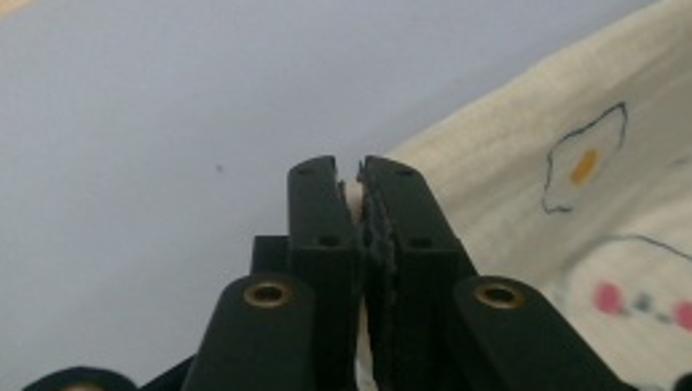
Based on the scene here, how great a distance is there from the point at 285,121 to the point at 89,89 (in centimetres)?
7.7

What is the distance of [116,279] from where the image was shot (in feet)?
0.57

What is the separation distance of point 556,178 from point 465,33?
8.6cm

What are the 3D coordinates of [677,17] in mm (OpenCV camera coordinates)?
(96, -52, 177)

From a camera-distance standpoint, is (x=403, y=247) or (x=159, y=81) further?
(x=159, y=81)

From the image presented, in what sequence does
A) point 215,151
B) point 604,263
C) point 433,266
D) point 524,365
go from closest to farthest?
point 524,365 < point 433,266 < point 604,263 < point 215,151

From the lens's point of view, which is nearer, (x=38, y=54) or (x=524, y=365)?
(x=524, y=365)

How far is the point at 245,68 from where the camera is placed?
223mm

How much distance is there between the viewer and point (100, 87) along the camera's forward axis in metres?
0.22

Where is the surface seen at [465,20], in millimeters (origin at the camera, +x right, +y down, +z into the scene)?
(46, -69, 235)

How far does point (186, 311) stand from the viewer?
169mm

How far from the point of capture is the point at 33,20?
0.24 metres

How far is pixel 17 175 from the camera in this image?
195 millimetres

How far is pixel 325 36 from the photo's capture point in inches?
9.11

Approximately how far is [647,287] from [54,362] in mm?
170

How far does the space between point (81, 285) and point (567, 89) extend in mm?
153

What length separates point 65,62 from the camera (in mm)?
224
